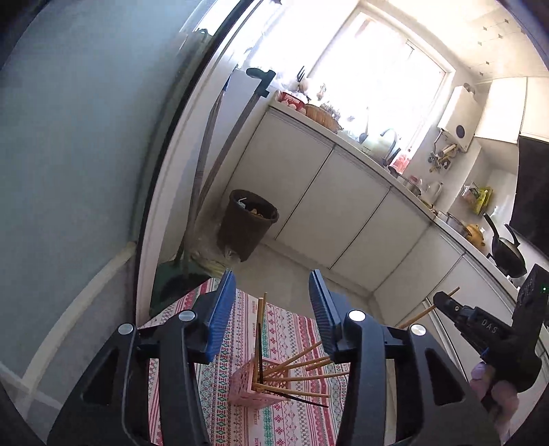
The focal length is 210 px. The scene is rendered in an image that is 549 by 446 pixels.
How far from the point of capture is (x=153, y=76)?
0.430 ft

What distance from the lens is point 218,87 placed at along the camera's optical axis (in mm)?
225

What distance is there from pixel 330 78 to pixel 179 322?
6.261 ft

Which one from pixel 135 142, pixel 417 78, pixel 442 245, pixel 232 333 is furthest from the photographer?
pixel 417 78

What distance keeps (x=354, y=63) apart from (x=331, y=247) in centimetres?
154.6

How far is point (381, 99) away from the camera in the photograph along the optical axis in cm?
139.9

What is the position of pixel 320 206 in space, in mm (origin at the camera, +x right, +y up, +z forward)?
(256, 99, 1165)

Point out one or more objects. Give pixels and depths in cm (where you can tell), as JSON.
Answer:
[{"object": "patterned cloth", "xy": [295, 422]}, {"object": "pink slotted utensil basket", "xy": [248, 384], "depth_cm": 25.2}]

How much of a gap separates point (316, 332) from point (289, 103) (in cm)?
109.9

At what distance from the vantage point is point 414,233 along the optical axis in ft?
3.755

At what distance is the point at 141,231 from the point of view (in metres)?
0.248

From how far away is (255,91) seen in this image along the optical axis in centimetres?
42.8

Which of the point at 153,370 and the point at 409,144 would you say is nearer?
the point at 153,370

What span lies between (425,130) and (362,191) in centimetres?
105.3

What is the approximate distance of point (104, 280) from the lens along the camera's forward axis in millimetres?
191

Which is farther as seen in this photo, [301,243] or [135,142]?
[301,243]

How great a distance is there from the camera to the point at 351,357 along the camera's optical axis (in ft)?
0.210

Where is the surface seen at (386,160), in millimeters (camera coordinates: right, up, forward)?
(842, 482, 1384)
